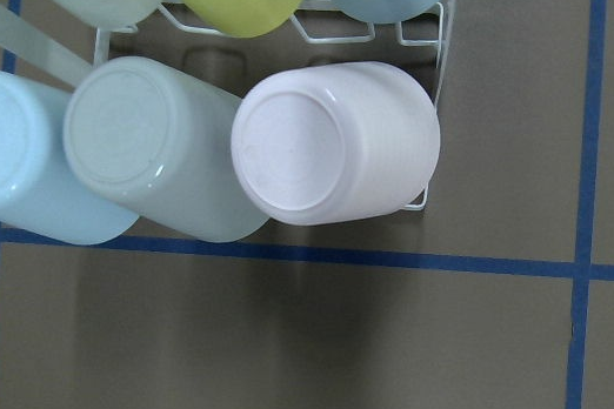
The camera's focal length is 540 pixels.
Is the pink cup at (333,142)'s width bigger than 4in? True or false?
false
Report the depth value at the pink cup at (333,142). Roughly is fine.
The pink cup at (333,142) sits about 20cm away.
